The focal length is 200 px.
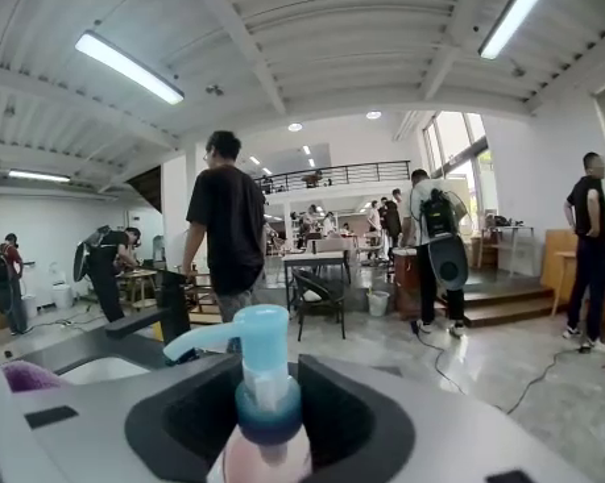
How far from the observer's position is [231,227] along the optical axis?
0.92 metres

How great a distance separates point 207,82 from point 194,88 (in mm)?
197

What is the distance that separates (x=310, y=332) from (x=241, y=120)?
2.93m

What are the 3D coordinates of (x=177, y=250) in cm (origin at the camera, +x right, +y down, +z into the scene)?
(-235.5, 14.4, 330.4)

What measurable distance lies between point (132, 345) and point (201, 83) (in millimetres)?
2703

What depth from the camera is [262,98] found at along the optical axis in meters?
2.34

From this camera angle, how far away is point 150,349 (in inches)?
12.99

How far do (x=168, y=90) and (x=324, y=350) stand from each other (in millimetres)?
2864

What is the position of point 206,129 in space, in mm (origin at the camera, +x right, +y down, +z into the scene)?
(-1427, -1776, 2670)

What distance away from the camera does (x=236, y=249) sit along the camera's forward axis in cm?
93.2

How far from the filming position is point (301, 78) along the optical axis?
208.2 cm

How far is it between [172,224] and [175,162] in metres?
1.25

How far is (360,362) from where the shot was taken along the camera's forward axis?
4.528 ft

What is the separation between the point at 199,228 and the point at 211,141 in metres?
0.55

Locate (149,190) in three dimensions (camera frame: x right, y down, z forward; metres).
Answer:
(-3.601, -1.325, 3.894)

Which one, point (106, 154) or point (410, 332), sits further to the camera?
point (106, 154)

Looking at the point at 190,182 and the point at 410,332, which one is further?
the point at 190,182

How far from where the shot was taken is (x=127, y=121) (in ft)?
6.18

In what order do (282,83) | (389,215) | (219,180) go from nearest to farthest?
(219,180), (282,83), (389,215)

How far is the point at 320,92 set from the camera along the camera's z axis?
238.4cm

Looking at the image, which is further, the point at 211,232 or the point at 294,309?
the point at 294,309

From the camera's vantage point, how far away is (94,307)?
8.033 feet

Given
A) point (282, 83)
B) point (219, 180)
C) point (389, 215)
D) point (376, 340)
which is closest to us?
point (219, 180)
